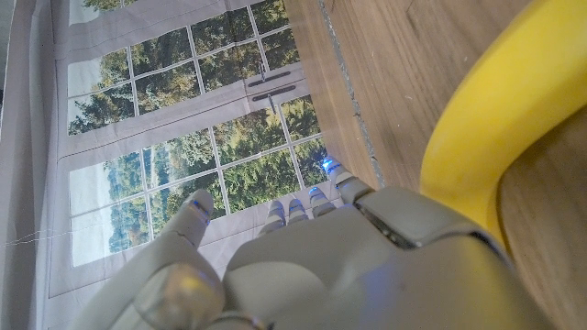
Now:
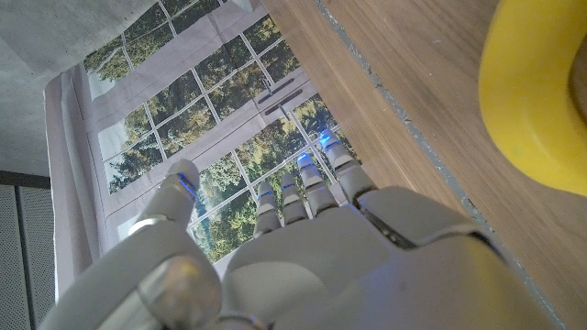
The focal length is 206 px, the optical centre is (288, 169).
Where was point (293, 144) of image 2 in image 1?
[273, 139]
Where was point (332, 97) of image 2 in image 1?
[320, 104]
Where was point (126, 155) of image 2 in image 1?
[95, 98]
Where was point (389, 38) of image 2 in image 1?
[372, 74]
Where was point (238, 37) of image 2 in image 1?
[245, 9]
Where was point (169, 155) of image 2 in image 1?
[142, 112]
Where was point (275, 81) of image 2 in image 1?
[271, 68]
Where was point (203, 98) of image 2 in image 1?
[192, 62]
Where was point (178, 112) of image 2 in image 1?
[162, 68]
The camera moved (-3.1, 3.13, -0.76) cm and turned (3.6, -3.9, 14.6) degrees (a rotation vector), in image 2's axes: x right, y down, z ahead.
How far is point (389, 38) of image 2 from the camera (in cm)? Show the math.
Same point in image 1: (372, 74)
Lens distortion: small, but non-square pixels can throw off triangulation
Depth ≈ 22.5 cm
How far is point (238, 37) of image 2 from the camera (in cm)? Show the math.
Same point in image 1: (245, 9)
Lens distortion: small, but non-square pixels can throw off triangulation
Depth ≈ 68.3 cm
